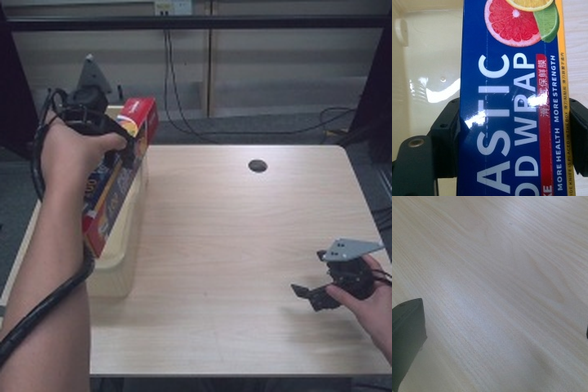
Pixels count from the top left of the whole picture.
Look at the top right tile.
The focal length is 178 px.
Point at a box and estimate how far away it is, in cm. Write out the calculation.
Position in the image: (511, 122)
Edges: (460, 98), (568, 98)
Size in pixels = 568 - 460 = 108 px
Physical size: about 5.4 cm
Depth = focal length * physical size / size in pixels = 178 * 5.4 / 108 = 8.9 cm
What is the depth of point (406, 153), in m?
0.062
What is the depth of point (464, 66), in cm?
8.9
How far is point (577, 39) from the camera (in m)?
0.403
